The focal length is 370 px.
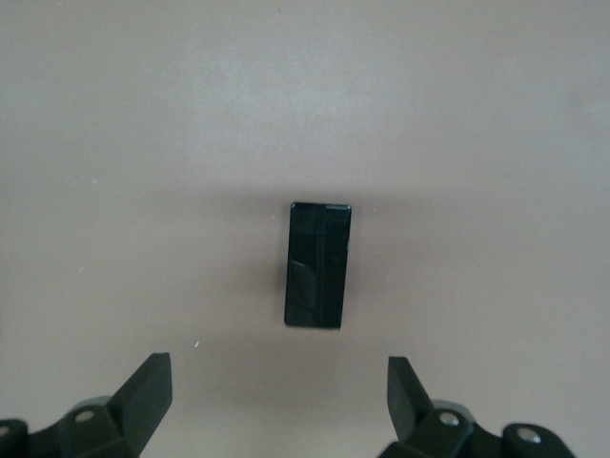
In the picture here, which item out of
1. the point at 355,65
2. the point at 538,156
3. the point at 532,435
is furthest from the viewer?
the point at 538,156

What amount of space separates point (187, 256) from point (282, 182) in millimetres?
147

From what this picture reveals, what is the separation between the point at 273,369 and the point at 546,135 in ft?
1.449

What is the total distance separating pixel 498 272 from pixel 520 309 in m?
0.062

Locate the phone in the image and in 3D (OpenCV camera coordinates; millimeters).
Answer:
[318,265], at (14, 43, 450)

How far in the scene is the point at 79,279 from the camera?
45.2 cm

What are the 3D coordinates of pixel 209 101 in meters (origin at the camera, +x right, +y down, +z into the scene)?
(-0.109, -0.143, 0.409)

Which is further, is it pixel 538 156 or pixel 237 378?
pixel 237 378

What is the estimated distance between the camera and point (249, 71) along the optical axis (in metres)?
0.403

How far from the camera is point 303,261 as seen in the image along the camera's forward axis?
449mm

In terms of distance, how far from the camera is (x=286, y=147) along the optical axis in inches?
16.64

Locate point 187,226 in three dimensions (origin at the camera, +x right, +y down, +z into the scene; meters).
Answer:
(-0.144, -0.005, 0.441)

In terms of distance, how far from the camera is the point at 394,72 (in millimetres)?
406

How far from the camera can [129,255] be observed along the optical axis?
447 mm

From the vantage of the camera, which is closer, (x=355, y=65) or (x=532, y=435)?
(x=532, y=435)

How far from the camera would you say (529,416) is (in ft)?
1.674

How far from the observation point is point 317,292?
458mm

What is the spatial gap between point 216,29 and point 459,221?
1.158 feet
